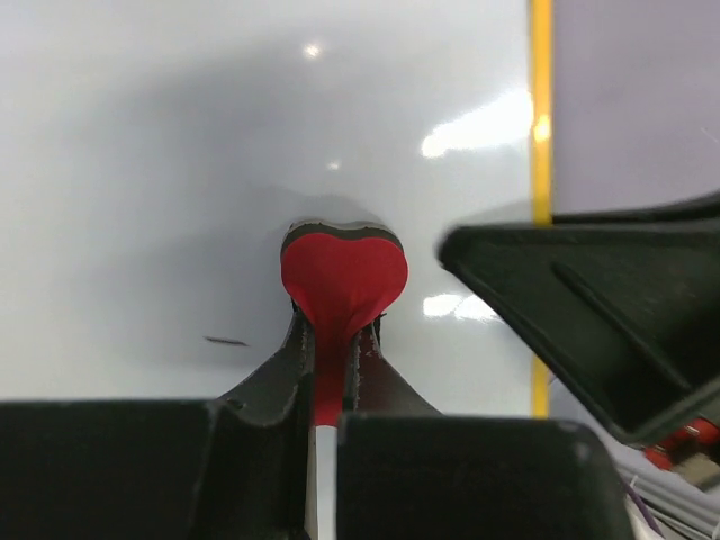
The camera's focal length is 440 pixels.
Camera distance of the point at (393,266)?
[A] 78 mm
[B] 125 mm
B

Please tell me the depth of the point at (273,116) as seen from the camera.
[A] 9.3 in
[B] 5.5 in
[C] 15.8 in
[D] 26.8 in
B

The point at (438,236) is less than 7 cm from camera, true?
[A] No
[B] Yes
A

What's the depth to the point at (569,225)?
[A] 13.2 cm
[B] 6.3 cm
A

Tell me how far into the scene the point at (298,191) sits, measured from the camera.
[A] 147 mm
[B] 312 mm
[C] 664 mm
A

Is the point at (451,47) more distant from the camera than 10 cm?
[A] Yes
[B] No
A

